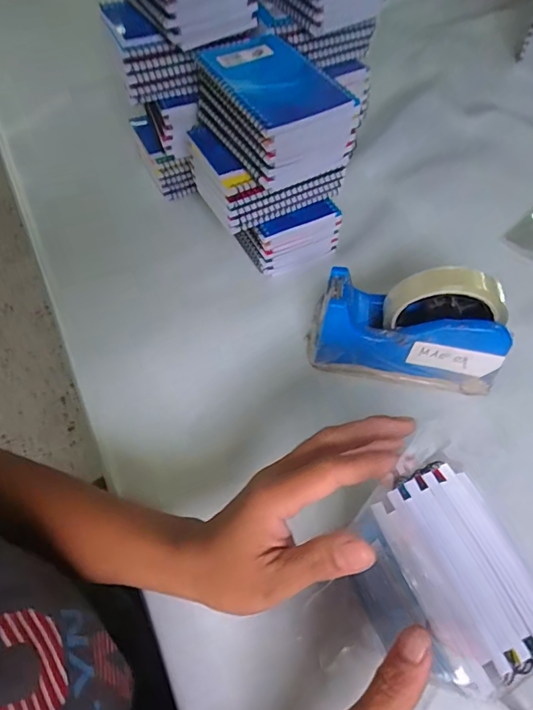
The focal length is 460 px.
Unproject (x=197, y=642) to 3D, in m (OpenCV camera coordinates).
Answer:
(-0.046, 0.192, 0.304)

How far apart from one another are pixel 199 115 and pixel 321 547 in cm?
40.1

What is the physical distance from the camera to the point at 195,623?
308mm

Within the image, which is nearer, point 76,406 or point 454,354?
point 454,354

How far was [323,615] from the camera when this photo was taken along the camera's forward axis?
0.325 meters

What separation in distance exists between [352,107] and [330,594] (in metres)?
0.378

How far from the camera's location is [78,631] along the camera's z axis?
0.238 m

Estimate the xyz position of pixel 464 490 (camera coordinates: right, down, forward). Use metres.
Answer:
(0.103, 0.071, 0.237)

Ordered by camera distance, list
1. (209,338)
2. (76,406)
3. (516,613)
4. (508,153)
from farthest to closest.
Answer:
(76,406), (508,153), (209,338), (516,613)

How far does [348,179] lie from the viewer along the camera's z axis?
542 millimetres

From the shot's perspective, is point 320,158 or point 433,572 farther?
point 320,158

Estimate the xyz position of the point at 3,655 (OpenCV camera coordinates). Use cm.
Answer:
(-11.4, 13.0, 19.7)

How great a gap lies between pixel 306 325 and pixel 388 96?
0.407m

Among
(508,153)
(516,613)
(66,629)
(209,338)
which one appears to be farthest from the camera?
(508,153)

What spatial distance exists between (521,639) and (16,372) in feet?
4.935

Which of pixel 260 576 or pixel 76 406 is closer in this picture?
pixel 260 576

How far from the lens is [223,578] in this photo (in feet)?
0.783

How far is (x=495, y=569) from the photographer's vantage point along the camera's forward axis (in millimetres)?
220

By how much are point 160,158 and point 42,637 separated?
46.2 centimetres

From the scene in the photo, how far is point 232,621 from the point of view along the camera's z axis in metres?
0.313

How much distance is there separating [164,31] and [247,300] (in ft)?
0.838

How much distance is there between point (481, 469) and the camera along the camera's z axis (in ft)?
1.228

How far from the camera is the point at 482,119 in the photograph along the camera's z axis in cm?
64.5
